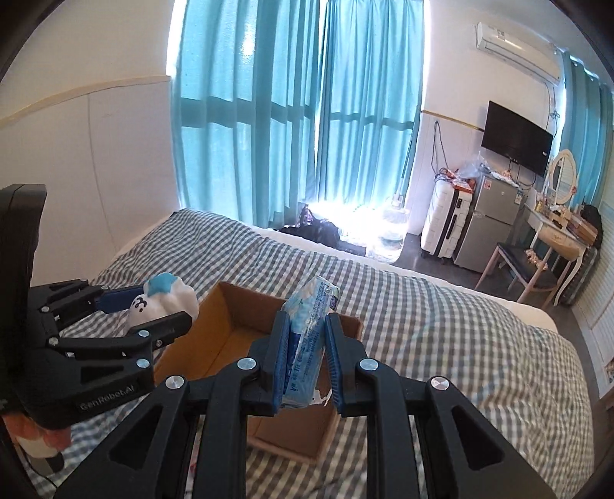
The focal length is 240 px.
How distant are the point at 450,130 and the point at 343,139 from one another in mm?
1009

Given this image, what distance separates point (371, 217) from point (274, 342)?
1.83 m

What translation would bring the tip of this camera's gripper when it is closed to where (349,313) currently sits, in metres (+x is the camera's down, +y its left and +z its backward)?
(0.063, -0.076, -0.282)

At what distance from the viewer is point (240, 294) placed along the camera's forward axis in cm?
33.5

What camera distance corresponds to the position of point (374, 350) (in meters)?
0.34

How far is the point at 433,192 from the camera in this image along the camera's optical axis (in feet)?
5.68

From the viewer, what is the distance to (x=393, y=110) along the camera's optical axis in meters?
1.72

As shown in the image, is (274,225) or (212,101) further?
(274,225)

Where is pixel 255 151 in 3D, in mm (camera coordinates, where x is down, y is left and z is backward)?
(-640, 309, -1313)

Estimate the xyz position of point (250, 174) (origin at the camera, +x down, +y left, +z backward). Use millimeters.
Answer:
(-491, 332, -1308)

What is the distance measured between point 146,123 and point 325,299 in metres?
0.85

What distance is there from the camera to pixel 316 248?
2.169 ft

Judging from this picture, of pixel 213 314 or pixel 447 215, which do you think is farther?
pixel 447 215

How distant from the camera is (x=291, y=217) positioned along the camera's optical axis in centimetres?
194.6

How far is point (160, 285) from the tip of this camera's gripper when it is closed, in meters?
0.11

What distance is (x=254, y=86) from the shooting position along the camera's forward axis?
40.86 inches

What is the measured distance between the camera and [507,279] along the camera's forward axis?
1.56m

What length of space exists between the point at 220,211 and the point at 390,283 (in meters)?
1.02

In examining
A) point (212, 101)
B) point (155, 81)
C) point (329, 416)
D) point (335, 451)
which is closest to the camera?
point (335, 451)

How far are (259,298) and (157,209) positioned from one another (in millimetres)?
686

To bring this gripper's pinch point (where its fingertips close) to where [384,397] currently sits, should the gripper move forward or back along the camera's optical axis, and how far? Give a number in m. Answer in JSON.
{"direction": "back", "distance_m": 0.073}

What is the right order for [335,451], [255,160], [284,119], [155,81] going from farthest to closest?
[284,119] → [255,160] → [155,81] → [335,451]

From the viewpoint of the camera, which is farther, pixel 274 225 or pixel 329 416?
pixel 274 225

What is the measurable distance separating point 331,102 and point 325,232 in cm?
124.0

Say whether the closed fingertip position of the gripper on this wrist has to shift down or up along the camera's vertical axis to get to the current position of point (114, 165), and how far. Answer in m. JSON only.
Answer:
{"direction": "up", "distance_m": 0.325}

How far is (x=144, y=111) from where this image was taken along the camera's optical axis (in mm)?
535

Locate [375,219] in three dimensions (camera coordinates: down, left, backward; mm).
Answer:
(-272, -494, -1643)
